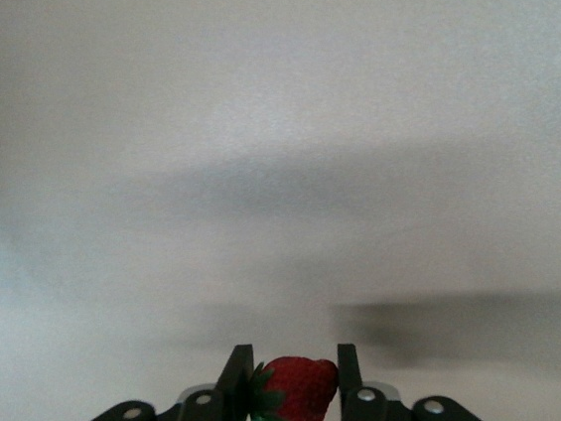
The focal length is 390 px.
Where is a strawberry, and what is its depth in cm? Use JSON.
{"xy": [292, 391], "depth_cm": 13.5}
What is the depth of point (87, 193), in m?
0.229
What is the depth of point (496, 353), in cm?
16.6
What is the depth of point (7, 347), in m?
0.300
